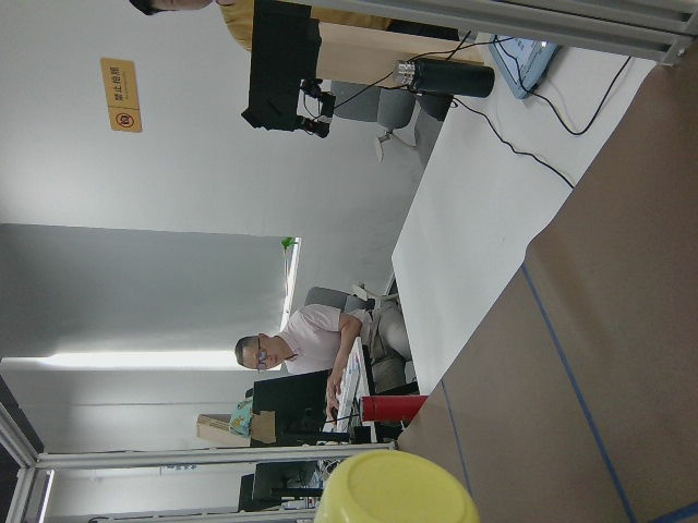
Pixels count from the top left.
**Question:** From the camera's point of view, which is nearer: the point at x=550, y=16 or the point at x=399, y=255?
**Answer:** The point at x=550, y=16.

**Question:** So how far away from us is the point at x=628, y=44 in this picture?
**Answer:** 50.6 centimeters.

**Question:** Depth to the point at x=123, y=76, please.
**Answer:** 247.3 centimeters.

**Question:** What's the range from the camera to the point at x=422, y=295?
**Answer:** 152.9 centimeters.

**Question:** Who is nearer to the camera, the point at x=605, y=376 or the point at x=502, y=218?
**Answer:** The point at x=605, y=376.

